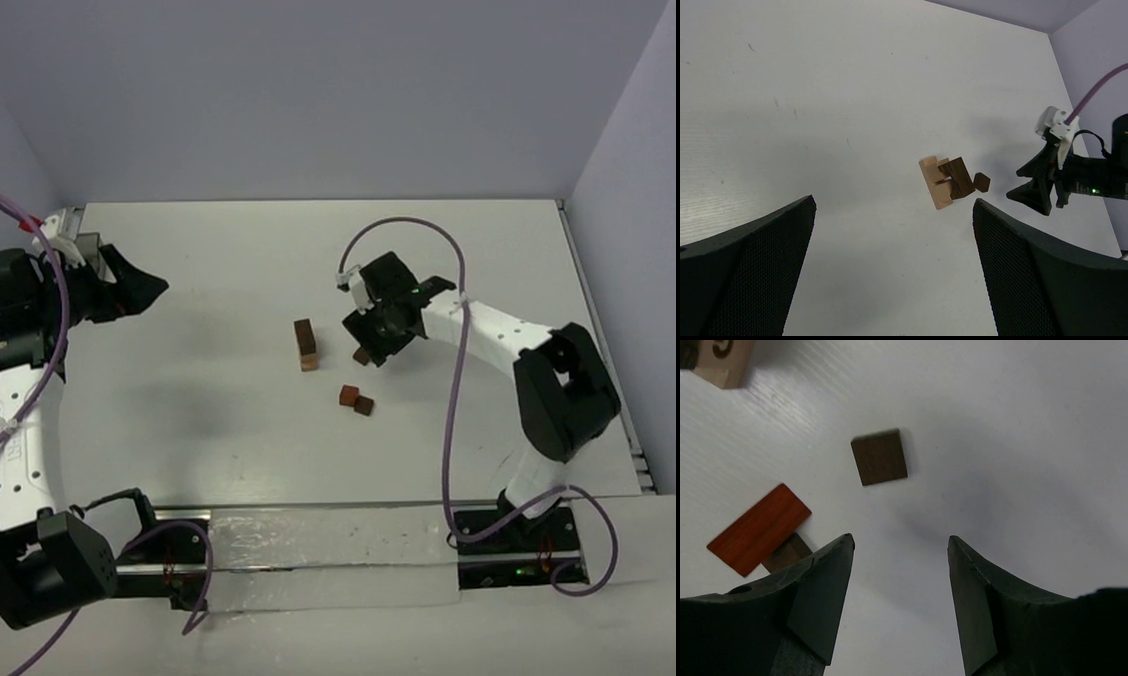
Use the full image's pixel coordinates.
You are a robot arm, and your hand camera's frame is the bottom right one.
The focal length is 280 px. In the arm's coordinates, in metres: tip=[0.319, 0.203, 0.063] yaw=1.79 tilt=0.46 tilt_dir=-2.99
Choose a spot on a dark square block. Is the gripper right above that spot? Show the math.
Dark square block: at (879, 457)
Going straight down, the gripper lands at: (900, 503)
Offset right in the picture ~ -0.012 m
Offset up in the picture ~ 0.037 m
Picture right, in the arm's axes = (cos(yaw), sin(yaw)) = (cos(1.79), sin(1.79)) = (-0.217, 0.976)
Picture up, in the arm's axes = (-sin(yaw), cos(yaw)) = (-0.976, -0.217)
Move = offset right * picture right + offset up * picture up = -0.012 * (-0.217, 0.976) + 0.037 * (-0.976, -0.217) = (-0.034, -0.020) m
New position = tip + move = (0.319, 0.203) + (-0.034, -0.020) = (0.285, 0.183) m
Length of the move = sqrt((-0.034)**2 + (-0.020)**2) = 0.039 m
Lined up (within 0.02 m)? 0.039 >= 0.02, so no
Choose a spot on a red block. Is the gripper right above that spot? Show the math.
Red block: at (758, 529)
Going straight down, the gripper lands at: (900, 503)
Offset right in the picture ~ -0.091 m
Offset up in the picture ~ -0.006 m
Picture right, in the arm's axes = (cos(yaw), sin(yaw)) = (cos(1.79), sin(1.79)) = (-0.217, 0.976)
Picture up, in the arm's axes = (-sin(yaw), cos(yaw)) = (-0.976, -0.217)
Move = offset right * picture right + offset up * picture up = -0.091 * (-0.217, 0.976) + (-0.006) * (-0.976, -0.217) = (0.026, -0.088) m
New position = tip + move = (0.319, 0.203) + (0.026, -0.088) = (0.345, 0.115) m
Length of the move = sqrt(0.026**2 + (-0.088)**2) = 0.092 m
Lined up (within 0.02 m)? 0.092 >= 0.02, so no
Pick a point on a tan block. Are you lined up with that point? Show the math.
Tan block: at (726, 361)
Going straight down, the gripper lands at: (900, 503)
Offset right in the picture ~ -0.086 m
Offset up in the picture ~ 0.089 m
Picture right, in the arm's axes = (cos(yaw), sin(yaw)) = (cos(1.79), sin(1.79)) = (-0.217, 0.976)
Picture up, in the arm's axes = (-sin(yaw), cos(yaw)) = (-0.976, -0.217)
Move = offset right * picture right + offset up * picture up = -0.086 * (-0.217, 0.976) + 0.089 * (-0.976, -0.217) = (-0.068, -0.103) m
New position = tip + move = (0.319, 0.203) + (-0.068, -0.103) = (0.251, 0.100) m
Length of the move = sqrt((-0.068)**2 + (-0.103)**2) = 0.123 m
Lined up (within 0.02 m)? 0.123 >= 0.02, so no
